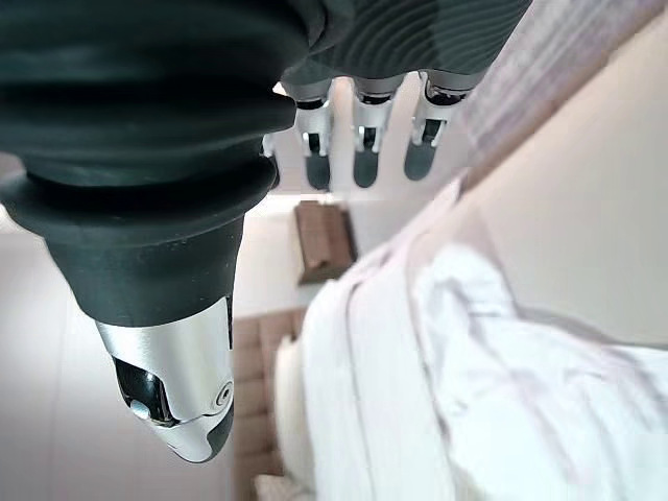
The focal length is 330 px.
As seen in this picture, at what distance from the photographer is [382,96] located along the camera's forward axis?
136mm

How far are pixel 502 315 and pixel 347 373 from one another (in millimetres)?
594

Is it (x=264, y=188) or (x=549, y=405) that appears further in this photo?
(x=549, y=405)

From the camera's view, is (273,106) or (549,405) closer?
(273,106)

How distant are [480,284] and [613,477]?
191 millimetres

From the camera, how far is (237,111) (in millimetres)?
55

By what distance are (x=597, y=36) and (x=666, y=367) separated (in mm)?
733

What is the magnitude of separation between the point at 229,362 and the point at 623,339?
0.297 meters

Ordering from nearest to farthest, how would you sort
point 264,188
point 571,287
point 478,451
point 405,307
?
1. point 264,188
2. point 571,287
3. point 478,451
4. point 405,307

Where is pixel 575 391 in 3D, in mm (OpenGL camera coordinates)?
(209, -104, -270)

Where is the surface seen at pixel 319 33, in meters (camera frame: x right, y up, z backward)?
(0.000, 0.051, -0.072)

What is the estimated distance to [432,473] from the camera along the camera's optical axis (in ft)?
1.670

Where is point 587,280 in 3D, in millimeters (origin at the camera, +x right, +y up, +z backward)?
(220, -12, -272)

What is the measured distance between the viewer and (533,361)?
12.08 inches

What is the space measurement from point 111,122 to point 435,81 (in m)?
0.099

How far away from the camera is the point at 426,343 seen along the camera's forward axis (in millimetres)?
500

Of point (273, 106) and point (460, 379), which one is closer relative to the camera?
point (273, 106)

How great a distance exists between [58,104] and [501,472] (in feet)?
1.490

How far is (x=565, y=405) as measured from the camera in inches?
10.86

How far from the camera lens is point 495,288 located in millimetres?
351

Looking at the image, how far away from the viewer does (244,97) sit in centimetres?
5.7

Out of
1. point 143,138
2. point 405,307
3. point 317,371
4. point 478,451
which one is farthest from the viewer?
point 317,371

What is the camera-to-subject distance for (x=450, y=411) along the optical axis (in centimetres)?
44.5
